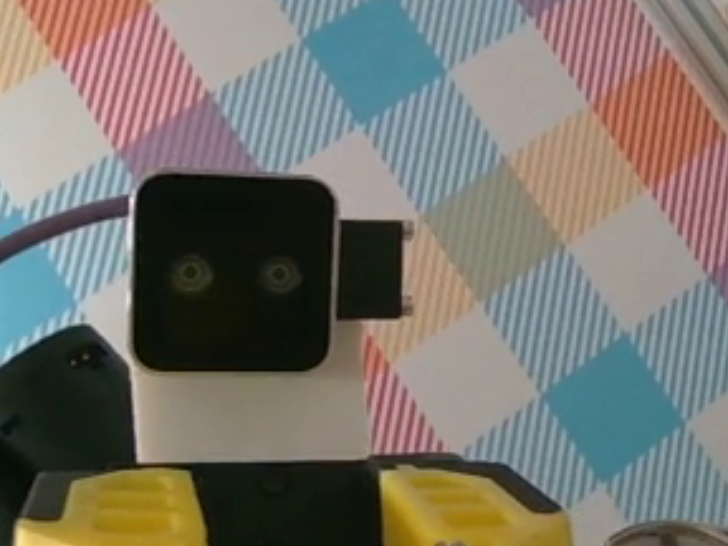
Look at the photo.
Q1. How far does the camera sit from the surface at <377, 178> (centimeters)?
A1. 80.8 cm

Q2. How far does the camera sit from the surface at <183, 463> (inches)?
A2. 7.9 in

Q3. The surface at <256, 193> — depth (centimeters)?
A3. 20.7 cm

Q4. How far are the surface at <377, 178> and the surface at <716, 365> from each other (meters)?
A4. 0.320 m

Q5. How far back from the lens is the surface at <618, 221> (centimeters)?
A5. 81.7 cm

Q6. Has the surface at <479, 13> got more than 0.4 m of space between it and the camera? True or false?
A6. true

